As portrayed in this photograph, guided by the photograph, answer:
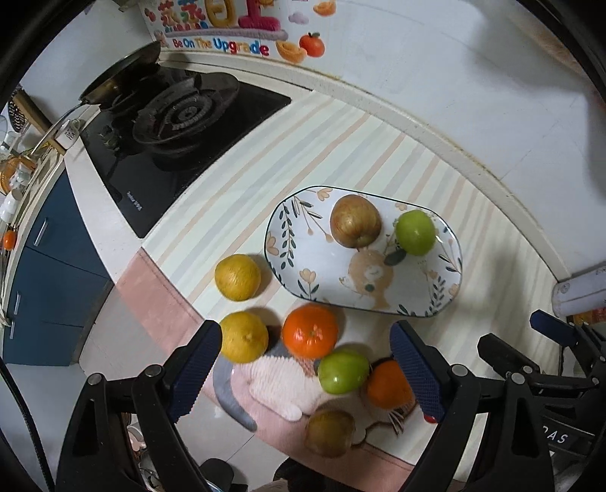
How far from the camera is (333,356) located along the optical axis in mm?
245

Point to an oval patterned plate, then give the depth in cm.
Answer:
(303, 261), 30.5 cm

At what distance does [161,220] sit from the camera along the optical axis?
0.334m

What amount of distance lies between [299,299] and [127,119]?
0.688 m

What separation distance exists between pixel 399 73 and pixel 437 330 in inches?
16.63

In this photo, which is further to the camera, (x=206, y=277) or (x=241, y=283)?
(x=206, y=277)

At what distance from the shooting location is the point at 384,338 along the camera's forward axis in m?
0.283

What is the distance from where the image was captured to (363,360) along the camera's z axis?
24.5 centimetres

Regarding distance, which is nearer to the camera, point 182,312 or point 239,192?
point 182,312

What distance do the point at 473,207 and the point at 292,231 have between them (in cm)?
33.2

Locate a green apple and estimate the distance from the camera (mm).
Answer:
(415, 232), 266 mm

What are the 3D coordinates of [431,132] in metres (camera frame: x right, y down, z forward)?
(0.233, -0.229, 0.336)

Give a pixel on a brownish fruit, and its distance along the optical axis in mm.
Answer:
(330, 431), 202 mm

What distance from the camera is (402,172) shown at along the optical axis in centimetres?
35.6

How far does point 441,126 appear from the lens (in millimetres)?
320

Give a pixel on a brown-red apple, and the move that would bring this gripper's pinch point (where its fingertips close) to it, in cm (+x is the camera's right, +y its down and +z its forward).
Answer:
(355, 221), offset (5.7, -7.5, 12.7)

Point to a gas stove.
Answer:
[181, 114]

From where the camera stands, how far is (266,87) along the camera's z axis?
42.9cm

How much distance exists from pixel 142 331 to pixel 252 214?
1182mm

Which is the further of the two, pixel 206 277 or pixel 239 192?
pixel 239 192

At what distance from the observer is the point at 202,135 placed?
1.239 feet

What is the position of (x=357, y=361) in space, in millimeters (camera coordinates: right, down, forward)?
(60, 118, 240)
